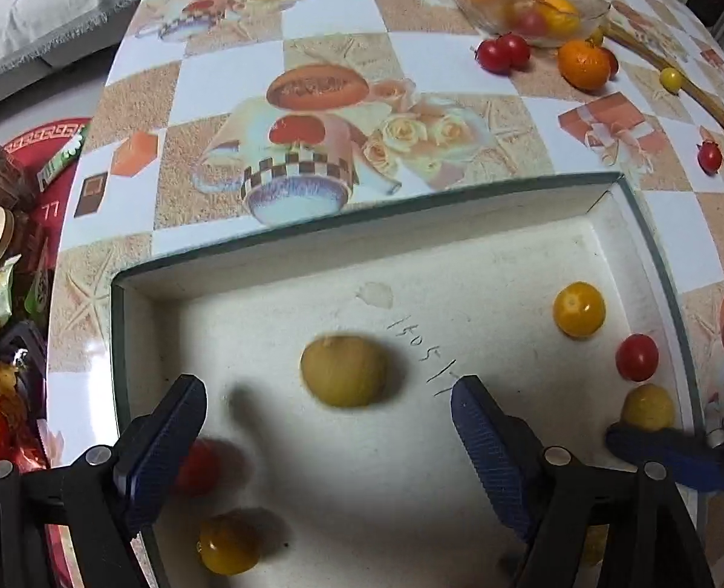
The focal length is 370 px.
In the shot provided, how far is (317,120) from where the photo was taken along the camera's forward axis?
0.550 ft

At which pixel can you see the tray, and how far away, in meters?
(644, 252), 0.127 meters

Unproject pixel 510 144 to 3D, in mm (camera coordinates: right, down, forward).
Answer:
(78, -75, 170)

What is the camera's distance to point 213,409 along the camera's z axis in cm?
12.6

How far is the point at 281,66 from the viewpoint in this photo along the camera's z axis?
0.180m

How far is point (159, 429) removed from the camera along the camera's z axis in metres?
0.079

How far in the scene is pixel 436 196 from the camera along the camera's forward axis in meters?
0.123

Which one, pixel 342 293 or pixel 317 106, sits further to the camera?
pixel 317 106

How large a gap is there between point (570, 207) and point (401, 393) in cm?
11.0

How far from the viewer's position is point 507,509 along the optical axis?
0.072 metres

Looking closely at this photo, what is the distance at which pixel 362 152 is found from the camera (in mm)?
163

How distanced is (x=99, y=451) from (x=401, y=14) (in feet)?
0.919

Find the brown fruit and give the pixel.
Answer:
(343, 371)

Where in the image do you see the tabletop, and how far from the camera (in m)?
(384, 65), 0.183 m

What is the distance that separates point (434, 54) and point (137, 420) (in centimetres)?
23.2

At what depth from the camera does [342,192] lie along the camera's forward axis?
0.157m

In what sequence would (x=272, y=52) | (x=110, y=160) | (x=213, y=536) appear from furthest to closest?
(x=272, y=52), (x=110, y=160), (x=213, y=536)

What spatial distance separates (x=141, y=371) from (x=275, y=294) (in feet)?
0.191

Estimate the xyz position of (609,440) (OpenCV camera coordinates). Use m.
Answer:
(0.106, 0.062, 0.124)

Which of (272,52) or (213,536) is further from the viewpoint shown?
(272,52)
